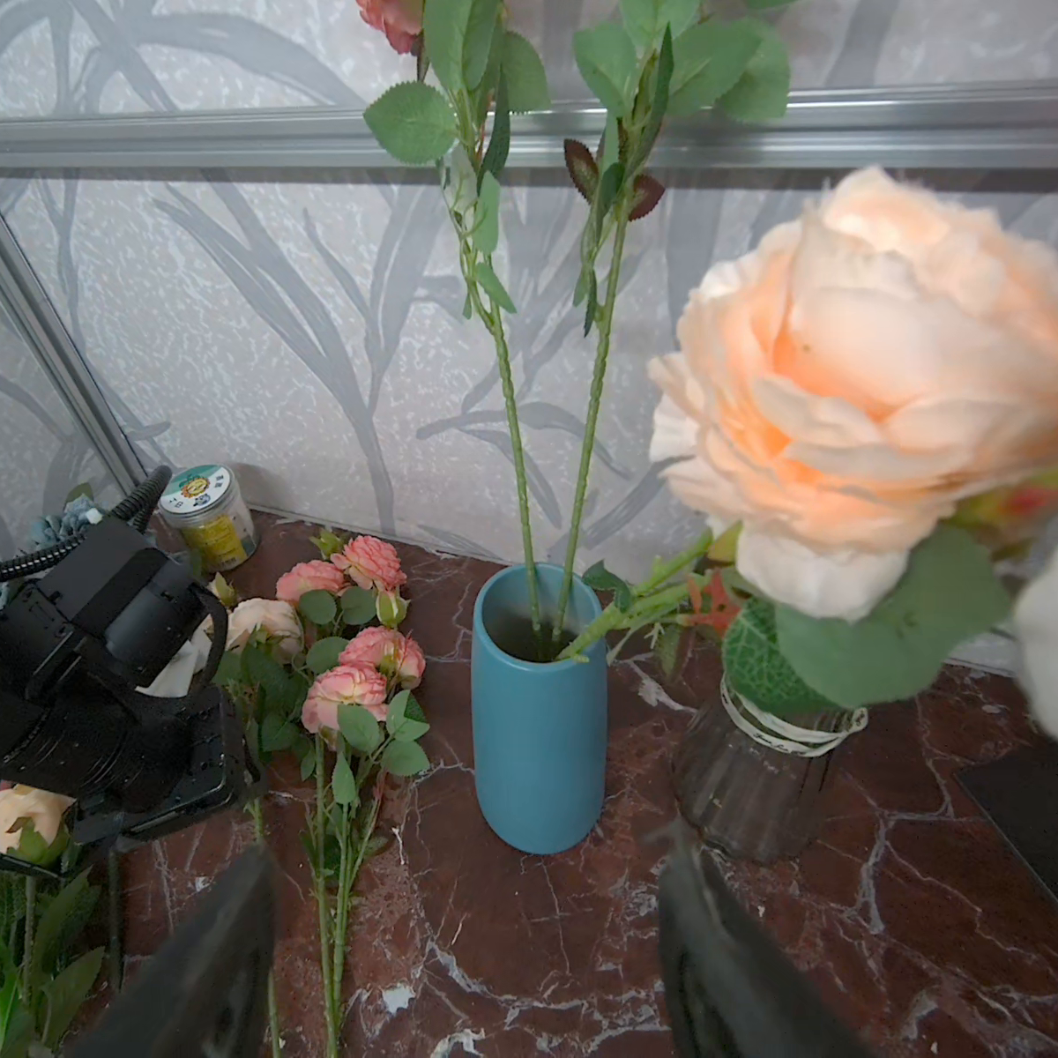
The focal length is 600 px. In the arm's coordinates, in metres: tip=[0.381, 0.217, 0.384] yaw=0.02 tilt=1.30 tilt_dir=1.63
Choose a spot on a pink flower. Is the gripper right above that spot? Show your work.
Pink flower: at (355, 685)
Going straight down, the gripper lands: below the image
Offset right in the image ≈ -0.129 m
Offset up in the image ≈ 0.246 m
Image right, in the arm's axes = (cos(yaw), sin(yaw)) = (cos(0.02), sin(0.02)) = (1.000, 0.020)
Image up, in the arm's axes = (-sin(yaw), cos(yaw)) = (-0.020, 1.000)
Move = offset right * image right + offset up * image up = -0.129 * (1.000, 0.020) + 0.246 * (-0.020, 1.000) = (-0.134, 0.243) m
Target = tip + move = (0.381, 0.217) + (-0.134, 0.243) = (0.247, 0.460) m
Length of the move = sqrt((-0.134)^2 + 0.243^2) = 0.277 m
Lined up (within 0.02 m)? 0.277 >= 0.02, so no
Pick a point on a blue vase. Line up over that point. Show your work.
Blue vase: at (538, 707)
Going straight down, the gripper lands: below the image
Offset right in the image ≈ 0.016 m
Offset up in the image ≈ 0.144 m
Image right, in the arm's axes = (cos(yaw), sin(yaw)) = (cos(0.02), sin(0.02)) = (1.000, 0.020)
Image up, in the arm's axes = (-sin(yaw), cos(yaw)) = (-0.020, 1.000)
Move = offset right * image right + offset up * image up = 0.016 * (1.000, 0.020) + 0.144 * (-0.020, 1.000) = (0.013, 0.144) m
Target = tip + move = (0.381, 0.217) + (0.013, 0.144) = (0.394, 0.361) m
Length of the move = sqrt(0.013^2 + 0.144^2) = 0.145 m
Lined up to begin with (within 0.02 m)? 0.145 >= 0.02, so no
